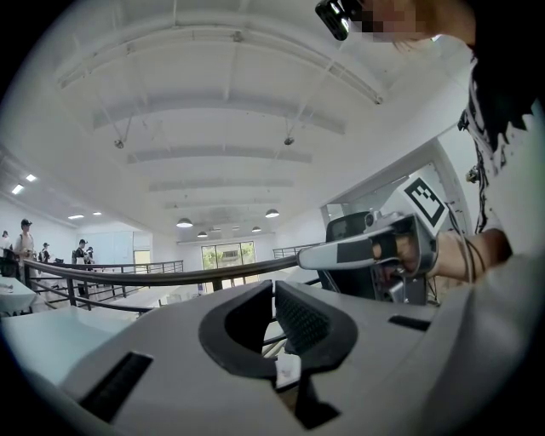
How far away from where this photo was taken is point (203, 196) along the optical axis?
449.4 centimetres

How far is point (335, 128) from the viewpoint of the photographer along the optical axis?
2.561 metres

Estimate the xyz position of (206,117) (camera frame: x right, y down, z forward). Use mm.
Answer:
(-1287, -1951, 2046)

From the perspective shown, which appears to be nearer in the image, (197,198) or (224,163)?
(224,163)

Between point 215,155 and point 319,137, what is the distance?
109.63 inches

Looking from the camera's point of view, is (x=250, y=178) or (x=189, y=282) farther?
(x=250, y=178)

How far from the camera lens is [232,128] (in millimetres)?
2467

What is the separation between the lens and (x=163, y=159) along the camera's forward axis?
263.0cm

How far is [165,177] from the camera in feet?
10.728

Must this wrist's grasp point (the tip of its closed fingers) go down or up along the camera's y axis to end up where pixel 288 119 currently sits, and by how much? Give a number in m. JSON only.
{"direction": "up", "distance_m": 2.031}

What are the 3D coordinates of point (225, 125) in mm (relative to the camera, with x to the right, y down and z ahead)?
(-978, -1930, 2348)

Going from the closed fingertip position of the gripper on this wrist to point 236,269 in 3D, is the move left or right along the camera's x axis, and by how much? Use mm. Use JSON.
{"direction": "left", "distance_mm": 226}

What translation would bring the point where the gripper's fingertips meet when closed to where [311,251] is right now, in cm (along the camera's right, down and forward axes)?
(3.5, -1.5, 1.9)

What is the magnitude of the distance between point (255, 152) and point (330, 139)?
213.6 cm

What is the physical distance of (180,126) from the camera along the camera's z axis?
2034 mm

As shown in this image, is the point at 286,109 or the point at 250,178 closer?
the point at 286,109

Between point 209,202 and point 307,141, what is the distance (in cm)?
418.7

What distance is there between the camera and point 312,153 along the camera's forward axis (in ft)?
12.143

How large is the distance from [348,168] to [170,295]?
7897 millimetres

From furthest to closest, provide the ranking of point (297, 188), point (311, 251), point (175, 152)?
1. point (297, 188)
2. point (175, 152)
3. point (311, 251)

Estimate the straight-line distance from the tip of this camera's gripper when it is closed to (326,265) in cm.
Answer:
4.8

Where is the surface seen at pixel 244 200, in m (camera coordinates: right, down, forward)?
(-1.113, -0.624, 5.419)

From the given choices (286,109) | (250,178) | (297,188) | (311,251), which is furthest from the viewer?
(297,188)

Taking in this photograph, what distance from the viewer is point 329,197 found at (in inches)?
140.94

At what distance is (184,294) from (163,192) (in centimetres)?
498.1

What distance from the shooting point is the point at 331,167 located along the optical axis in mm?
3300

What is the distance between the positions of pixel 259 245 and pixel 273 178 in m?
3.763
